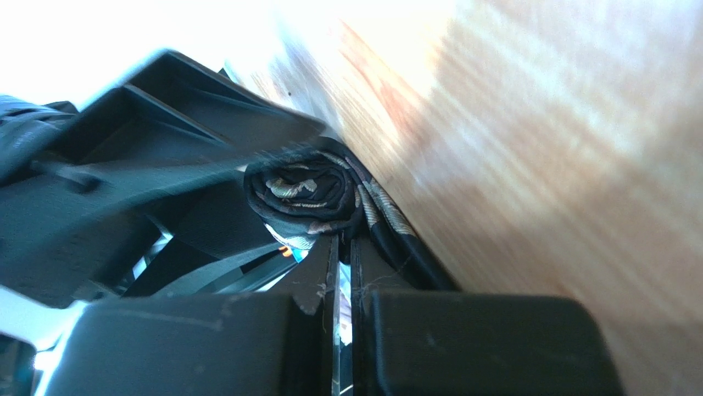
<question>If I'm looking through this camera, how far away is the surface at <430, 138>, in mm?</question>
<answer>That's 75 mm.</answer>
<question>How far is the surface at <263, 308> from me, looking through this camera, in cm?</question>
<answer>The surface at <263, 308> sits about 3.5 cm away.</answer>
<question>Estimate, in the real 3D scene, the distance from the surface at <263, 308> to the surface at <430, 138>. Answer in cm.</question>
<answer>roughly 5.3 cm</answer>
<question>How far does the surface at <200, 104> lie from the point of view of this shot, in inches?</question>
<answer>It's roughly 5.6 in from the lens.</answer>
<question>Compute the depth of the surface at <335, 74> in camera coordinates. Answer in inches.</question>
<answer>4.2 in, roughly.</answer>
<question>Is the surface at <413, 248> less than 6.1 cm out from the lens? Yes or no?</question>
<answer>No</answer>
